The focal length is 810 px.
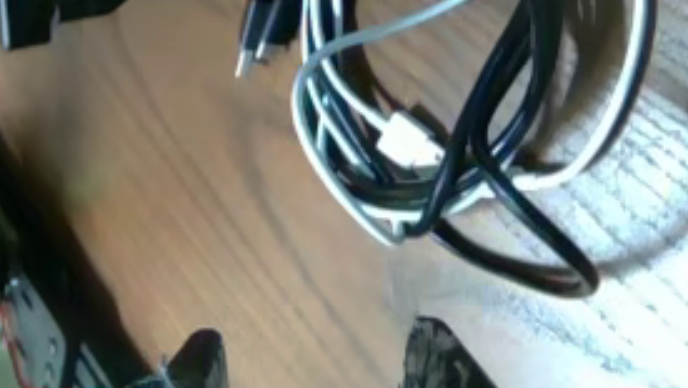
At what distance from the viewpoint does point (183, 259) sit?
1.207 feet

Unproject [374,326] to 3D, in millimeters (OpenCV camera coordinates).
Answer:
(10, 44, 283)

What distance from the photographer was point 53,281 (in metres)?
0.444

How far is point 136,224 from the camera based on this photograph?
39.3cm

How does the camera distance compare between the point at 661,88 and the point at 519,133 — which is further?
the point at 519,133

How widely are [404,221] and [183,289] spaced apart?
15.8 centimetres

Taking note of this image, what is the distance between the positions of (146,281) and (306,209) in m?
0.138

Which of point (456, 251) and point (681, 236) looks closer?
point (681, 236)

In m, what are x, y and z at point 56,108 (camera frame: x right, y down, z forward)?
(-0.158, -0.047, 0.435)

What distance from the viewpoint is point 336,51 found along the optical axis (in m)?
0.252

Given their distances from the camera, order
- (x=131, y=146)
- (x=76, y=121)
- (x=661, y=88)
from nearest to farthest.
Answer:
1. (x=661, y=88)
2. (x=131, y=146)
3. (x=76, y=121)

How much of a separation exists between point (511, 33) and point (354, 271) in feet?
0.359

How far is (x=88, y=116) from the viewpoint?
40.8 cm

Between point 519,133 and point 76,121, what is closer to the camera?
point 519,133

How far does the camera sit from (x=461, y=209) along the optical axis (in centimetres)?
24.1

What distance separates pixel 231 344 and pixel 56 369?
134 millimetres

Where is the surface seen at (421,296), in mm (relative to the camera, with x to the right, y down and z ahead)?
(24, 32, 264)

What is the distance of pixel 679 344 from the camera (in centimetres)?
20.5

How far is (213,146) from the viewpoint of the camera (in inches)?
12.99

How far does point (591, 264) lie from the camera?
21.6 centimetres

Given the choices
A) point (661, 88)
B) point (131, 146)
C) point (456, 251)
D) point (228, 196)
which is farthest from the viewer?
point (131, 146)

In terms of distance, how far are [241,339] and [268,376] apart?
20 millimetres

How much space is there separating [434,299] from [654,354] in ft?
0.231
